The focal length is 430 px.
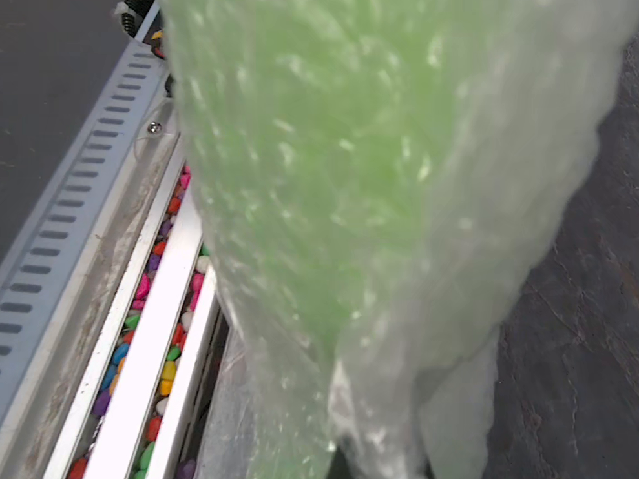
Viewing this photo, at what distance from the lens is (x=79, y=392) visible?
10.26 inches

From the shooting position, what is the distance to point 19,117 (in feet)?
1.110

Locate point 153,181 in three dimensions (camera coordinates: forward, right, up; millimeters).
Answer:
(313, -112, 39)

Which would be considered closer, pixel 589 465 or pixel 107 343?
pixel 589 465

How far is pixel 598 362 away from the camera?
0.802 ft

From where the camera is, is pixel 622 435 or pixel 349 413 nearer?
pixel 349 413

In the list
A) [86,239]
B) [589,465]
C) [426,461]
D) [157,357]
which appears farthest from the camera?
[86,239]

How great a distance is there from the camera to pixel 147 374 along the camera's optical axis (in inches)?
10.36

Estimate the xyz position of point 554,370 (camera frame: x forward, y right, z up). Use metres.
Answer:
(0.244, 0.135, -0.069)

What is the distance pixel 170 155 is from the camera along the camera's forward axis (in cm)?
32.2

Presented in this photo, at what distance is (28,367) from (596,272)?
336 millimetres

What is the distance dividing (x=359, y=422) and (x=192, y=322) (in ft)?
0.684

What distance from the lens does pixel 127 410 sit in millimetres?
256

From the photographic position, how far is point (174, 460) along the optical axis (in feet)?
0.796

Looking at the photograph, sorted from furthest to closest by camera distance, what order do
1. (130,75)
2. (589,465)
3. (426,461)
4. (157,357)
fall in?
1. (130,75)
2. (157,357)
3. (589,465)
4. (426,461)

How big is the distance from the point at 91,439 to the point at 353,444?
8.62 inches

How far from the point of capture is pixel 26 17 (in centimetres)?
38.4

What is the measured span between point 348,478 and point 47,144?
33.4cm

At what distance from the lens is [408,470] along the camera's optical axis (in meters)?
0.075

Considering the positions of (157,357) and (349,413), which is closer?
(349,413)

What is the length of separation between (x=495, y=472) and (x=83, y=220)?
0.917ft

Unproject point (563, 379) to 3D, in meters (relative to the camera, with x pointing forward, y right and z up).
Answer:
(0.242, 0.139, -0.074)
